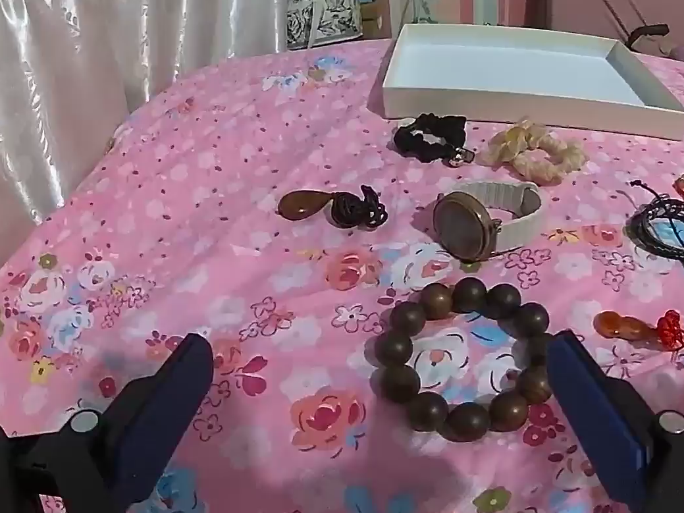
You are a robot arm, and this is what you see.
(1) Hauling the brown pendant at (302, 203) over to the watch at (467, 230), which side of the brown pendant at (302, 203) is the trailing side, right or left?
Solution: Left.
(2) Gust hitting the black scrunchie at (448, 129) on its centre-facing side: would it move left or right in the photo?
Solution: Right.
(3) To tow the white tray at (474, 72) further from the centre of the photo, which side of it should the rope be tied to, right or left?
Solution: Right.
(4) Would light from a torch held at the watch at (467, 230) have to travel left or right across the picture to reach the brown pendant at (302, 203)?
Solution: Left.
